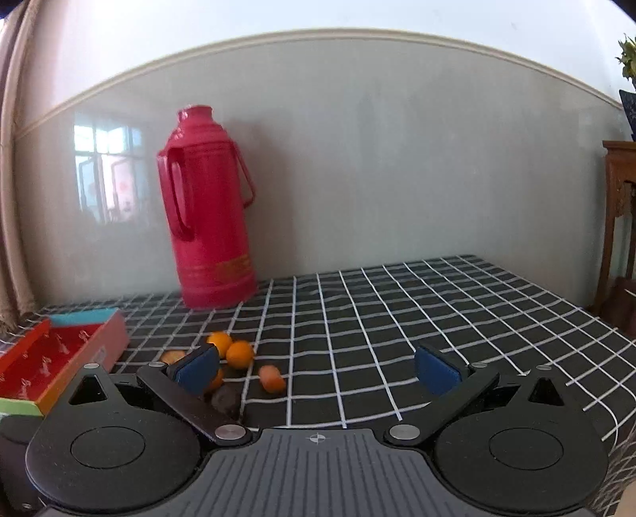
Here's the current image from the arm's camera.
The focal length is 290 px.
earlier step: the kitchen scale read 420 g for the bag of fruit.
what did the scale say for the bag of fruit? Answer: it read 420 g
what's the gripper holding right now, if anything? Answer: it isn't holding anything, its jaws are open and apart.
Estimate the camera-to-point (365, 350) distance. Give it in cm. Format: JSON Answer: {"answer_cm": 33.0}
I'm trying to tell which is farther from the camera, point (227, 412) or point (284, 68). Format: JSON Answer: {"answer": "point (284, 68)"}
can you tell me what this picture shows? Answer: a tall red flask with a handle stands on a table with a grid-patterned cloth, with some small orange fruits and a colourful open box nearby and a black gripper in the foreground.
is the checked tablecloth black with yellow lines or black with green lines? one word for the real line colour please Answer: white
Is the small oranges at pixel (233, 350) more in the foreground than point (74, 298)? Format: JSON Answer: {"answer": true}
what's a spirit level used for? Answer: it's used to check whether a surface is perfectly horizontal or vertical.
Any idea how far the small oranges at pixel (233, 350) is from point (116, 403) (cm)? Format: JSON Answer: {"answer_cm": 26.0}
